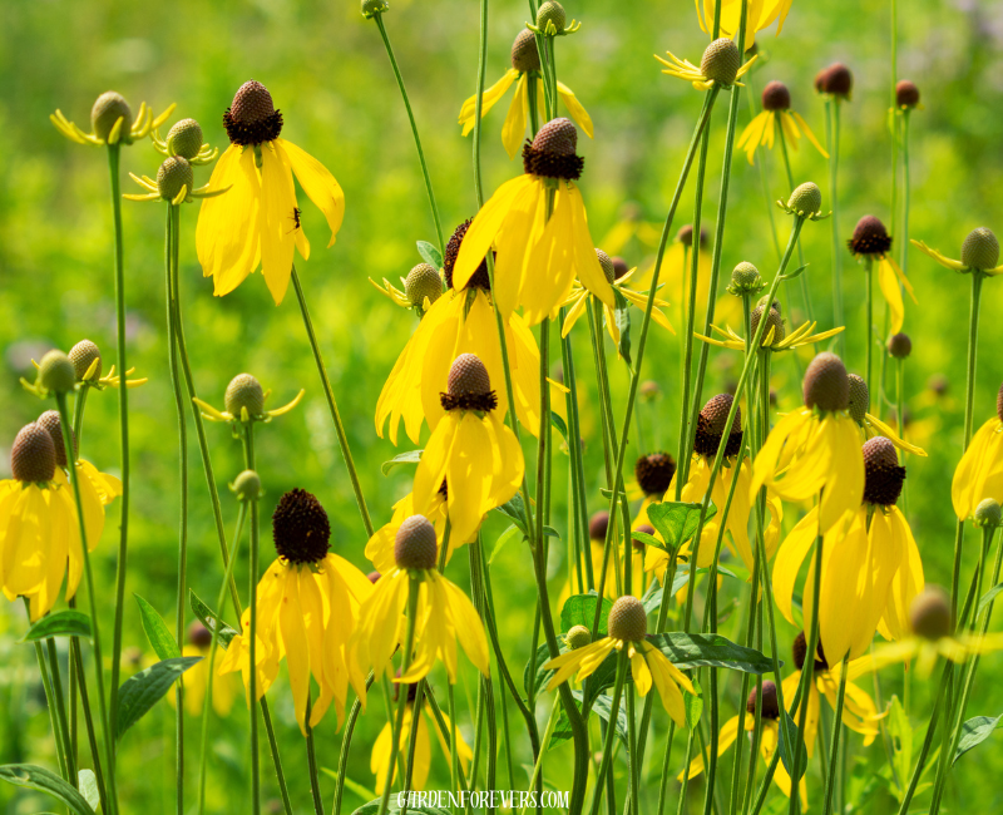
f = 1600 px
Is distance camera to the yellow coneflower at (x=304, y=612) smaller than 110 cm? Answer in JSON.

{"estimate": true}

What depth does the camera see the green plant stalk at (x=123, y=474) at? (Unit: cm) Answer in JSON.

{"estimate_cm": 44.4}

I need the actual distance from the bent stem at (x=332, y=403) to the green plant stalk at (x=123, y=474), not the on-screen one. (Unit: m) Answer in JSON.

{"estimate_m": 0.084}

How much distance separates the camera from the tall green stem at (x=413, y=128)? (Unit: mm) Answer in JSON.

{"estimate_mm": 542}

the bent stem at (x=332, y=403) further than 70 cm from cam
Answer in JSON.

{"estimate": false}

